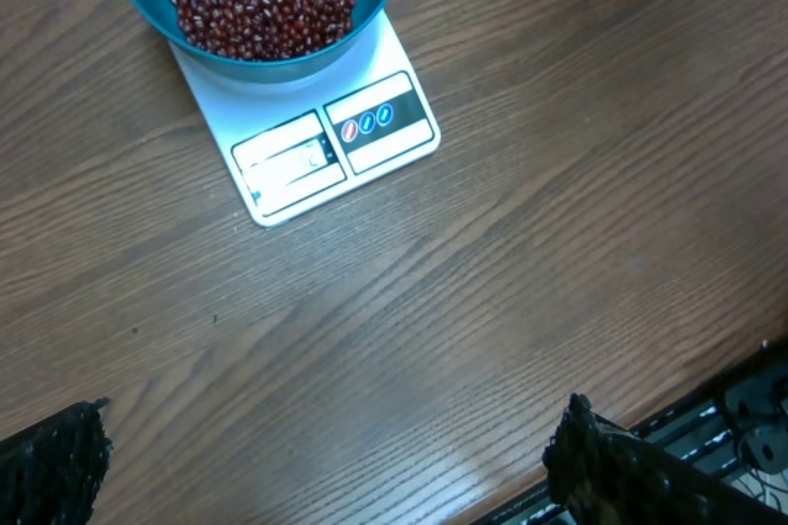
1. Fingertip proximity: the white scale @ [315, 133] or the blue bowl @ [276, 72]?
It would be the blue bowl.
